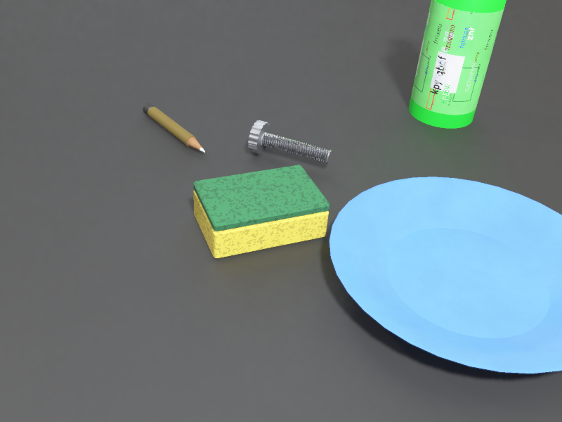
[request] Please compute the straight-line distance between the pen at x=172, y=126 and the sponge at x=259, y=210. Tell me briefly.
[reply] My estimate is 17.1 centimetres.
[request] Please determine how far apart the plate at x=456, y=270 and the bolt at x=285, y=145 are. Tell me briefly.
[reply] ~18.2 centimetres
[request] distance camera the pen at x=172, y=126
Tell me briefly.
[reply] Close to 55.7 centimetres.
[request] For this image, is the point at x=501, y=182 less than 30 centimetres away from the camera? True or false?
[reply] false
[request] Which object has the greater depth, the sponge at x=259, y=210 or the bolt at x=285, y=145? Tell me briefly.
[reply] the bolt
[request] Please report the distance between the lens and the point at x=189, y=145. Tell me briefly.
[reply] The camera is 54.3 centimetres from the point at x=189, y=145.
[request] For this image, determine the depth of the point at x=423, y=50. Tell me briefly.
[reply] 59.2 centimetres.
